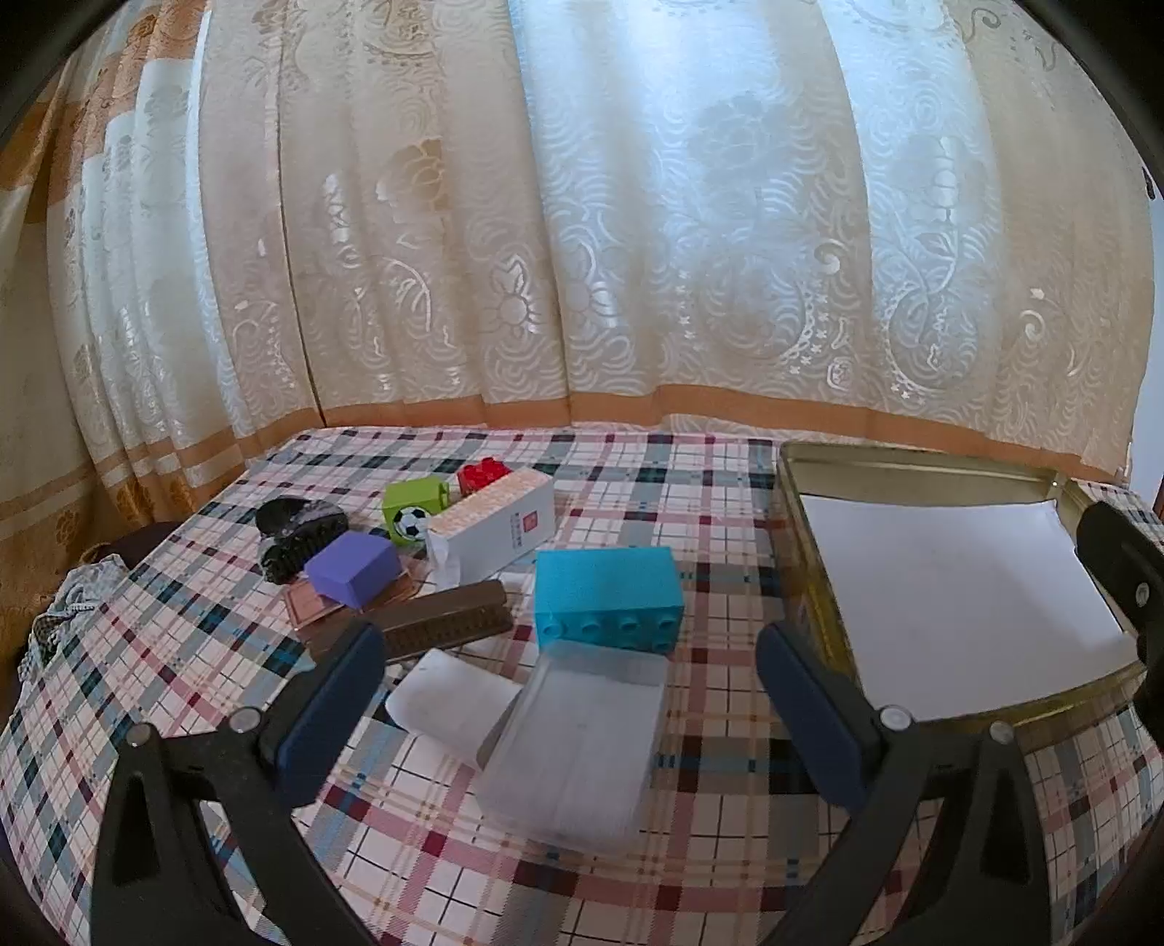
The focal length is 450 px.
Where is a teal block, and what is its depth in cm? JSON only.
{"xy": [608, 594], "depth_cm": 18.5}
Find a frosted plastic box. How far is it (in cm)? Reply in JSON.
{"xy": [575, 743], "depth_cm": 13.5}
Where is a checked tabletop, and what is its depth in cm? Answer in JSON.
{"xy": [728, 466], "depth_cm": 33.3}
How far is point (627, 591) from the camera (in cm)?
18.6
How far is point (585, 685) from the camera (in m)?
0.157
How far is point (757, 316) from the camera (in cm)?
32.7
